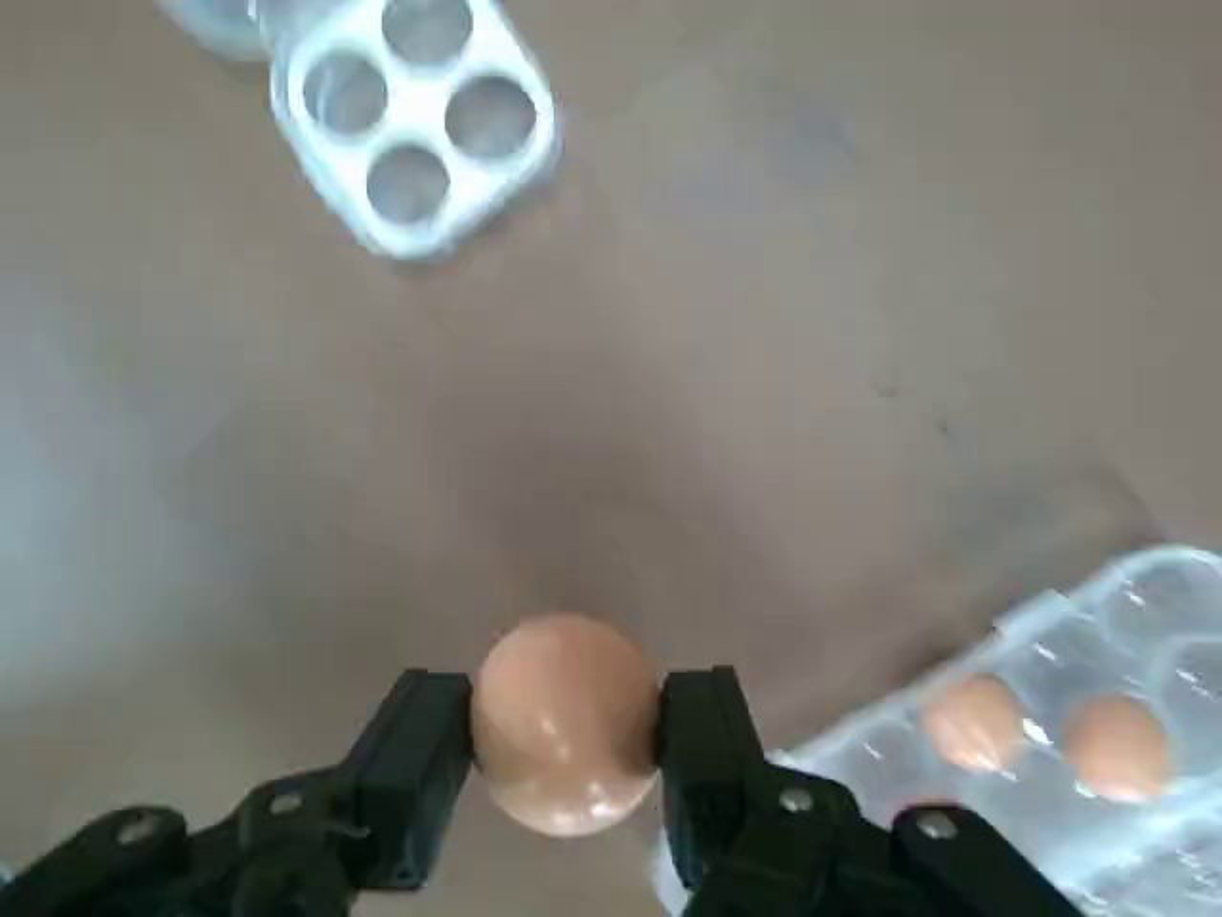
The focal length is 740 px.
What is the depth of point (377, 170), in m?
0.328
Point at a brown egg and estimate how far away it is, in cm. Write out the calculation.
Position in the image: (1117, 749)
Opposite edges: (1118, 696), (1118, 801)
Apparent size = 801 − 696 = 105 px
Physical size ≈ 4.5 cm
Depth = focal length × physical size ÷ apparent size = 740 × 4.5 ÷ 105 = 31.7 cm
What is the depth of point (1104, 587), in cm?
33.3
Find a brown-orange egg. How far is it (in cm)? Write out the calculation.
Position in the image: (974, 721)
Opposite edges: (951, 686), (1005, 767)
Apparent size = √((1005 − 951)² + (767 − 686)²) = 97 px
Physical size ≈ 4.1 cm
Depth = focal length × physical size ÷ apparent size = 740 × 4.1 ÷ 97 = 31.3 cm
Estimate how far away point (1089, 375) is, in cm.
33.9
